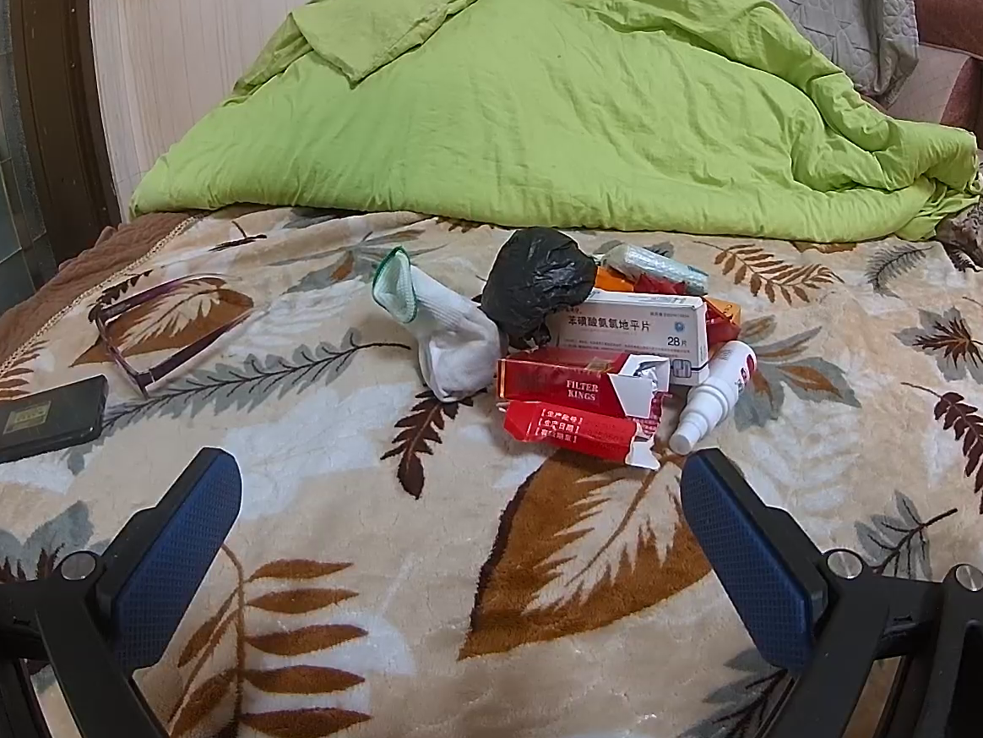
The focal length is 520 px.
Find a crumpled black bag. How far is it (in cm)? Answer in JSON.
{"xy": [538, 279], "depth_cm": 30.5}
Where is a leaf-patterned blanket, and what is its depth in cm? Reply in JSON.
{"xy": [313, 584], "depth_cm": 19.0}
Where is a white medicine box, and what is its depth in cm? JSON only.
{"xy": [637, 332], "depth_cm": 29.9}
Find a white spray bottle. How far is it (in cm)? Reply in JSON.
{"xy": [709, 396], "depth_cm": 27.6}
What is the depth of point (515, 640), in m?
0.170
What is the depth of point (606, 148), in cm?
62.5
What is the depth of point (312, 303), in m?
0.426
